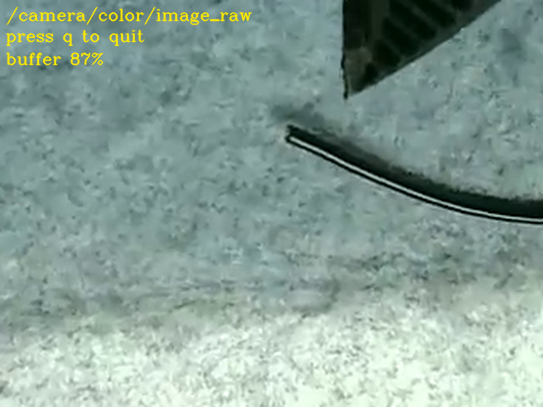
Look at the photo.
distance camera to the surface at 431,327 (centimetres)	17.2
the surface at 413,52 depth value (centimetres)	11.7
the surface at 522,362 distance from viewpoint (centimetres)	17.6
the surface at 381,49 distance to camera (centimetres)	11.9
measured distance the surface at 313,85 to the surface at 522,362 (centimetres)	8.1
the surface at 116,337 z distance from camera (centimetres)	16.5
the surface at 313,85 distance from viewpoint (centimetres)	16.1
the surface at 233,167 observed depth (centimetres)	16.2
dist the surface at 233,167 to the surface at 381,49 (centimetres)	5.3
